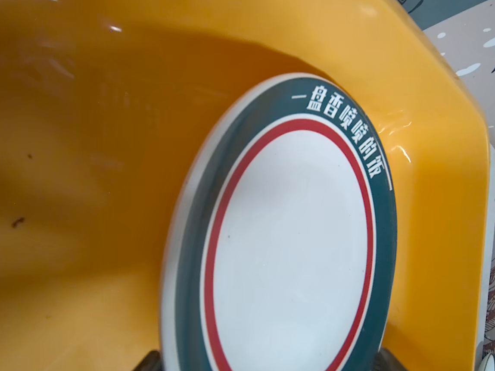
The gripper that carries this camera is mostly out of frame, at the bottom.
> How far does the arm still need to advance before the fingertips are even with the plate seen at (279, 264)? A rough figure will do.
6 cm from the fingertips.
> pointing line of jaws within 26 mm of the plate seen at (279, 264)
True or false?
true
